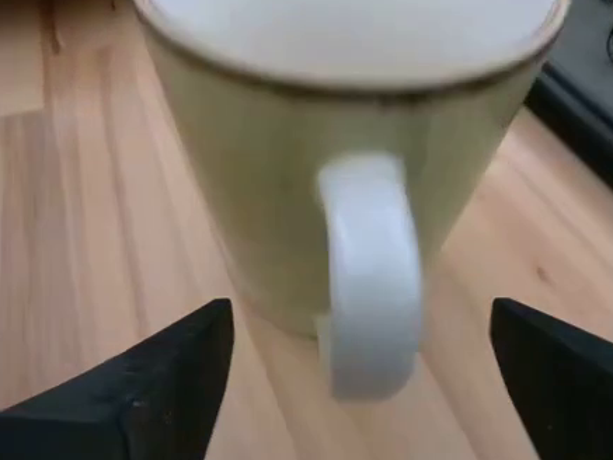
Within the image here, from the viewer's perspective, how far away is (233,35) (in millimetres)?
81

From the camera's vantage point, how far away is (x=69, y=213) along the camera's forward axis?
20.8 cm

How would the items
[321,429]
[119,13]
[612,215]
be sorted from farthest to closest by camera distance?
[119,13] > [612,215] > [321,429]

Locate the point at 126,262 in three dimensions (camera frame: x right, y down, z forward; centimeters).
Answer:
(-7.4, 1.4, 19.2)

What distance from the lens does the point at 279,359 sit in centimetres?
16.7

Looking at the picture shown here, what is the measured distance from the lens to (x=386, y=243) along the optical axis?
0.246ft

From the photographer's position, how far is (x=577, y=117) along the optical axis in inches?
9.09

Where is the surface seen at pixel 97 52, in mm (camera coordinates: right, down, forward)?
(-128, -109, 286)

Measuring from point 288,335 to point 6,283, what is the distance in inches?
4.55

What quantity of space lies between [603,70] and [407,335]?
207.5 centimetres

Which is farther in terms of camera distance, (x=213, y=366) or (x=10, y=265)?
(x=10, y=265)

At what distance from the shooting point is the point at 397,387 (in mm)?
82

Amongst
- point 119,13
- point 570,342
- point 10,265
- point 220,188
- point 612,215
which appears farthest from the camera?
point 119,13

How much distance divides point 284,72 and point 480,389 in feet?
0.448

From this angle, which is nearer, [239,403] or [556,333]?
[556,333]

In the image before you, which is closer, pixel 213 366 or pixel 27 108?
pixel 213 366

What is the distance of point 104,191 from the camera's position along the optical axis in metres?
0.216

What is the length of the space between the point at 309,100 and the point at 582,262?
17.3 centimetres

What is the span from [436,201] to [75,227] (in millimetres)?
166

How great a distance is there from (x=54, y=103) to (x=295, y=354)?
7.77 inches

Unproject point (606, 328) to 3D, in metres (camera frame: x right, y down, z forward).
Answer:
(0.120, 0.040, 0.175)

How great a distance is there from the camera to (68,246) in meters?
0.197

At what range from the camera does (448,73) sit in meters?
0.076
